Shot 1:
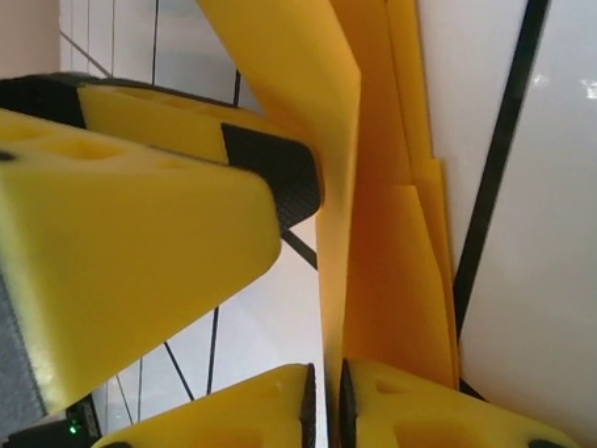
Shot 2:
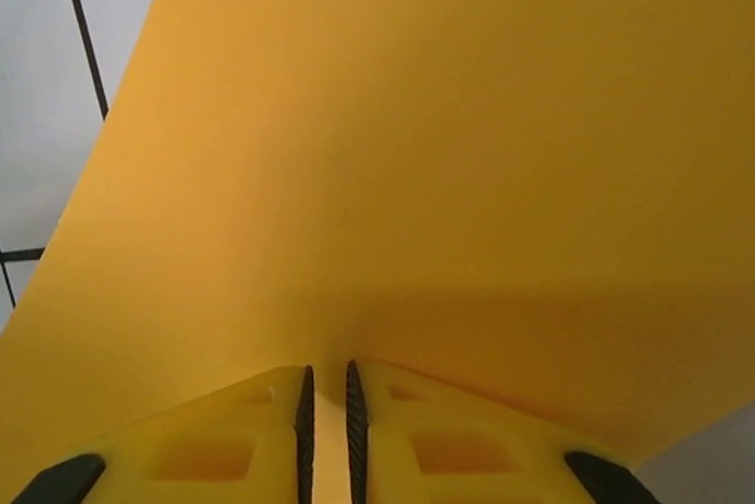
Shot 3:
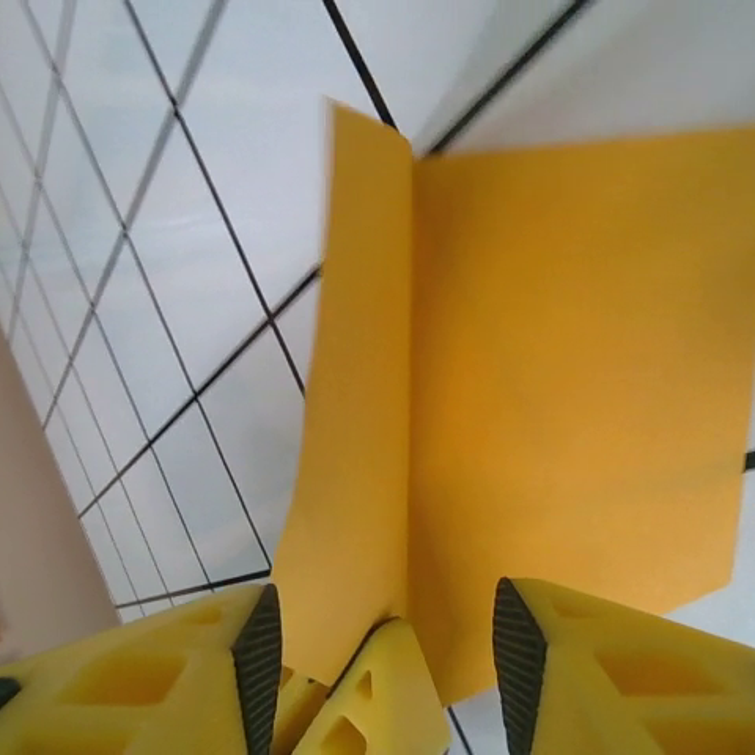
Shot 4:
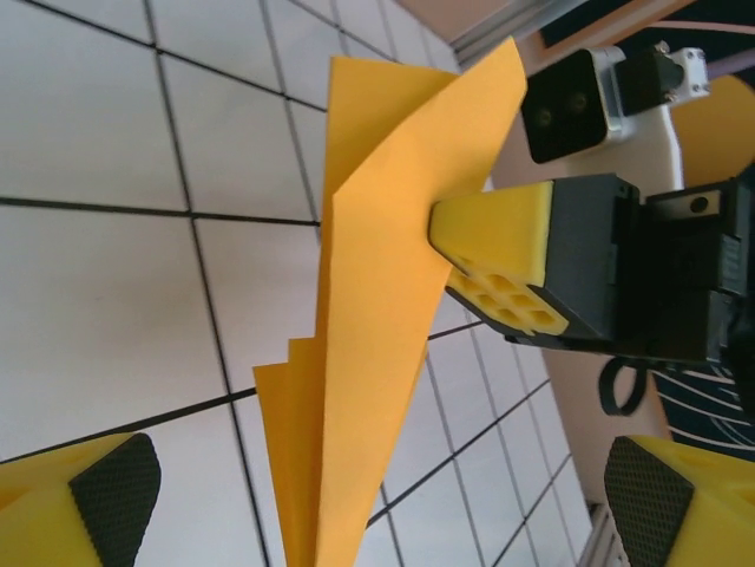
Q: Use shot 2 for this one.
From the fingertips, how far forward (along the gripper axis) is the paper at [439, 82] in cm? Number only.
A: 0.5
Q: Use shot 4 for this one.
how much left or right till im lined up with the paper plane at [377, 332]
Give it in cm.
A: left by 0.1
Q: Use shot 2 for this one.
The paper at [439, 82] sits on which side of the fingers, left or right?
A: right
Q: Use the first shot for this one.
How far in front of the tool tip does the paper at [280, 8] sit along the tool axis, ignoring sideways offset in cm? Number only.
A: 4.2
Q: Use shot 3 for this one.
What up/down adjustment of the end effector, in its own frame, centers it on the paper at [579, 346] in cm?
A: up by 1.3
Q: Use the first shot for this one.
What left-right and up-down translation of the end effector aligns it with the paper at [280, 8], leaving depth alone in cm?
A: left by 1.0, up by 6.0
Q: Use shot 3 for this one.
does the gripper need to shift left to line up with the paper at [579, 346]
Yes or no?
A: No.
